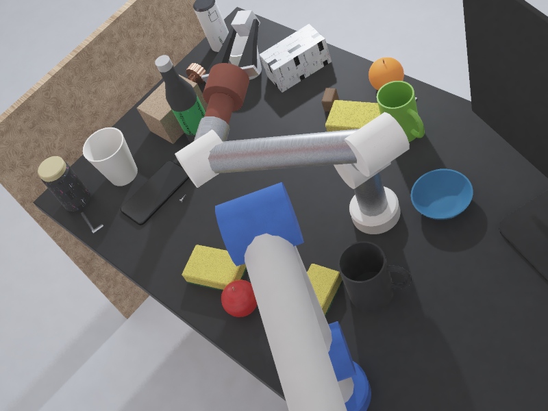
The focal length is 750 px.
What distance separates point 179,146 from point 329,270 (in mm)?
506

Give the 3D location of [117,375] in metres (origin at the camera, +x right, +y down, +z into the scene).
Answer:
(-0.451, 0.491, 2.172)

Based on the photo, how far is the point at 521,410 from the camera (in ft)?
3.732

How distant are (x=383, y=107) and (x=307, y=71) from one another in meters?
0.291

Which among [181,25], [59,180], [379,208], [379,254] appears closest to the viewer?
[379,254]

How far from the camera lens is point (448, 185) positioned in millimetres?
1395

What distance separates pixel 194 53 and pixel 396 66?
529mm

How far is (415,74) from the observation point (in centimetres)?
253.5

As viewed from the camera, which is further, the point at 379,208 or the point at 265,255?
the point at 379,208

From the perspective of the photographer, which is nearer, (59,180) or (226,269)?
(226,269)

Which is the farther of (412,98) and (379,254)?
(412,98)

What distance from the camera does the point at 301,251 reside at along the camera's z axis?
1.408 meters

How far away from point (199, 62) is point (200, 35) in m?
0.225

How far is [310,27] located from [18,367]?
1.377 metres

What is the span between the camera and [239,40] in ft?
5.552

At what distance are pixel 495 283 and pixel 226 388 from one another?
1007 millimetres

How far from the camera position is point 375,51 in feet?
8.683

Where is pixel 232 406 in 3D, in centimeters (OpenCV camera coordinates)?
(-11.1, 54.0, 202.2)

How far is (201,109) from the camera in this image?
157.3 cm

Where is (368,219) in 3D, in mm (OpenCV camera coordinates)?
(171, 25, 1366)

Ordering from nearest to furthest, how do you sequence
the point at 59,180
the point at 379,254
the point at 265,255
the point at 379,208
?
1. the point at 265,255
2. the point at 379,254
3. the point at 379,208
4. the point at 59,180

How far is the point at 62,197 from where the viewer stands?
1572mm

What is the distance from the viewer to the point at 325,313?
1.308 metres
